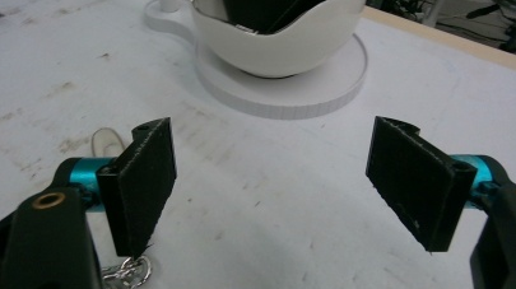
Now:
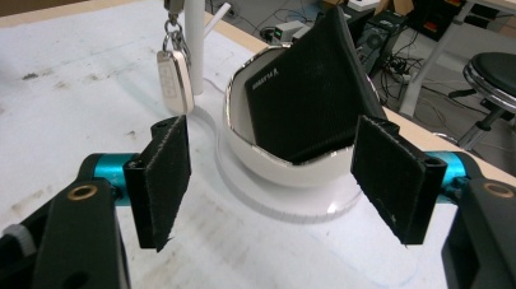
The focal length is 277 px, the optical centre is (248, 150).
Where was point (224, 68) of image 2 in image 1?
out of view
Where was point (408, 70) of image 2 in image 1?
[420, 8]
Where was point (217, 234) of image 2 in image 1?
[199, 136]
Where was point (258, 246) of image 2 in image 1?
[244, 143]
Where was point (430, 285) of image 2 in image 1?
hidden
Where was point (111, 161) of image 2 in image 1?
on the gripper
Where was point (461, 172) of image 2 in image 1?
on the gripper
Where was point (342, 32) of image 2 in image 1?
out of view
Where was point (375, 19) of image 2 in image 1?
out of view
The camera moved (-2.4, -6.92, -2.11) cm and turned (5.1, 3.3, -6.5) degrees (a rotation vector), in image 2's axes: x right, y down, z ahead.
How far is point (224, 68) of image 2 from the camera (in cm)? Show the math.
Same point in image 1: out of view, so can't triangulate
Estimated depth ≈ 39.9 cm
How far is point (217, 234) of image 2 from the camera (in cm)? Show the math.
Same point in image 1: (199, 136)
Lens distortion: small
With the camera's turn undone = (199, 136) rotated by (-5.1, -3.3, 6.5) degrees = (183, 154)
Disparity in y = 154 - 234 = -80 px
Pixels from centre = 154 - 150 = 4 px
Depth = (focal length × move down - pixels from centre × move ahead) / disparity = (277 × (-6.92) - 4 × (-2.11)) / (-80) = (-1916.84 - (-8.44)) / (-80) = -1908.4 / (-80) = 23.9 cm
